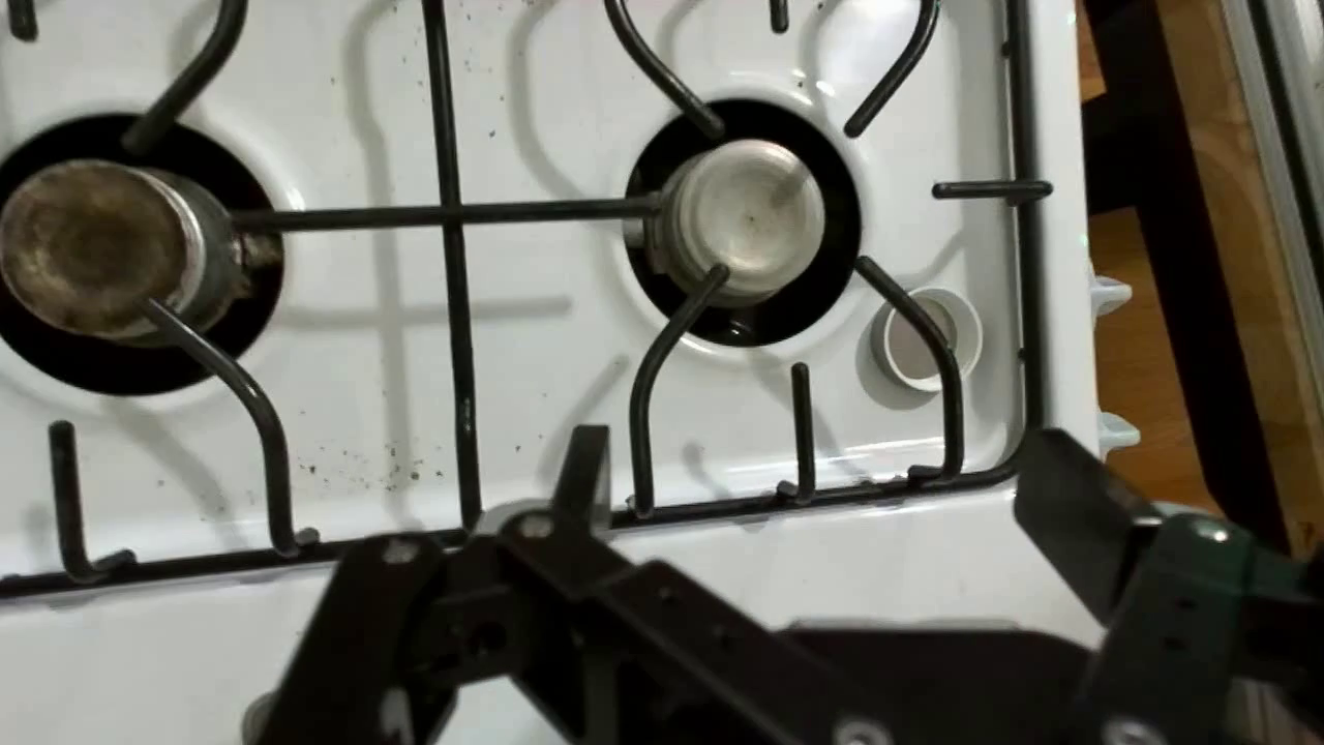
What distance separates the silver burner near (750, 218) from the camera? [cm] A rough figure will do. It's about 30 cm away.
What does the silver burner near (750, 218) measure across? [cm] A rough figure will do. Best guess: 7 cm.
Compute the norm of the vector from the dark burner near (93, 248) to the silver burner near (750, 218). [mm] 234 mm
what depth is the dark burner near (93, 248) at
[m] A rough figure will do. The depth is 0.26 m.
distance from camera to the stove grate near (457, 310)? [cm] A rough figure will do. Maybe 30 cm.
